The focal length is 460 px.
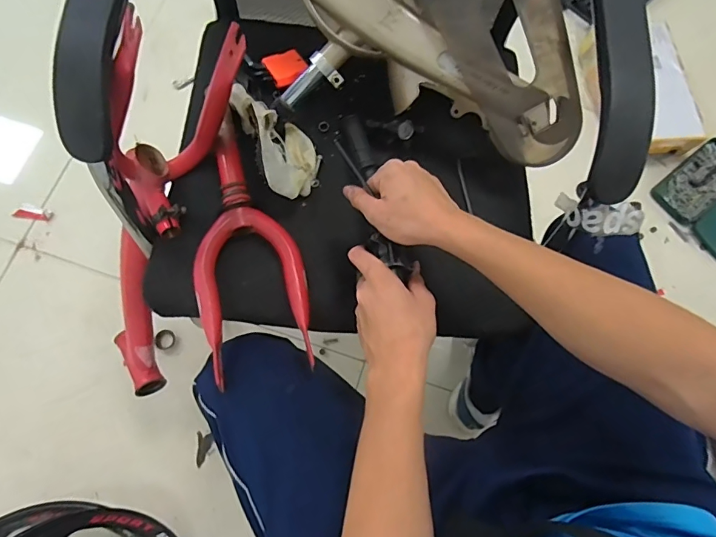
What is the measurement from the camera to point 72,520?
730 mm

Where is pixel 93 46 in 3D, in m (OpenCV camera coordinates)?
(-0.232, -0.194, 0.398)

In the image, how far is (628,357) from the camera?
1.126 ft

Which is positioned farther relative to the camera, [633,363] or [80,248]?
[80,248]

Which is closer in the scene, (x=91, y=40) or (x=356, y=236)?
(x=91, y=40)

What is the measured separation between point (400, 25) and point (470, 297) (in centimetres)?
31.9

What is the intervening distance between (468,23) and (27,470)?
106.9 centimetres

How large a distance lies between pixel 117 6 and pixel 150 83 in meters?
0.786

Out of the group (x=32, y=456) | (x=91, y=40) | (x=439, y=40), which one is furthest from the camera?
(x=32, y=456)

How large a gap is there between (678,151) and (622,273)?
81.4cm

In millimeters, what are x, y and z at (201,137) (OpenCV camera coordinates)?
(-186, -156, 544)

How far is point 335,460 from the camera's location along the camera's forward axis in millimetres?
450

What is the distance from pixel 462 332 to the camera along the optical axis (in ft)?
1.884

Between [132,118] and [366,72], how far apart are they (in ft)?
2.321

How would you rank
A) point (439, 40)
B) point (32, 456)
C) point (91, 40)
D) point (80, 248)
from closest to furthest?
point (91, 40) → point (439, 40) → point (32, 456) → point (80, 248)

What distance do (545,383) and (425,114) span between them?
14.94 inches

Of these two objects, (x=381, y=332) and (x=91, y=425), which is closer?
(x=381, y=332)

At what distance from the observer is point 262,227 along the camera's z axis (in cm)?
54.0

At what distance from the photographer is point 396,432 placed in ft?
1.222

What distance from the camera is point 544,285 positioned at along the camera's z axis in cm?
37.6

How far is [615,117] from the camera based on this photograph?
41.8cm

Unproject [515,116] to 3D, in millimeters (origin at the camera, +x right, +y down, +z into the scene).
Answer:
(181, -175, 529)

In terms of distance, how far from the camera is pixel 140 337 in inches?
27.79
